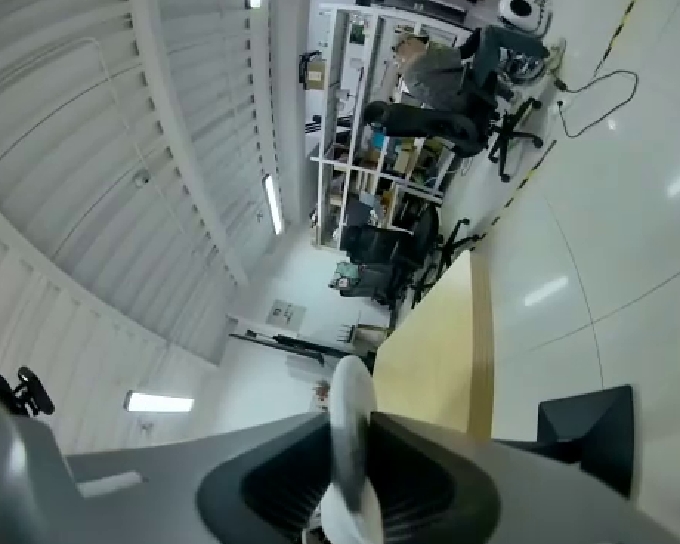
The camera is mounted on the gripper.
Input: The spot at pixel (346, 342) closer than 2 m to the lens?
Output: no
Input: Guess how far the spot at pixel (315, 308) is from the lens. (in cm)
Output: 379.3 cm
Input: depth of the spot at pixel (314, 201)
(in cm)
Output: 532.3 cm
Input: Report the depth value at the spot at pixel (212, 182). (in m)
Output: 2.595 m
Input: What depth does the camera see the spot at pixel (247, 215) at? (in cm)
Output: 356.9 cm
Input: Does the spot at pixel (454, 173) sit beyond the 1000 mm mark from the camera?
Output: yes
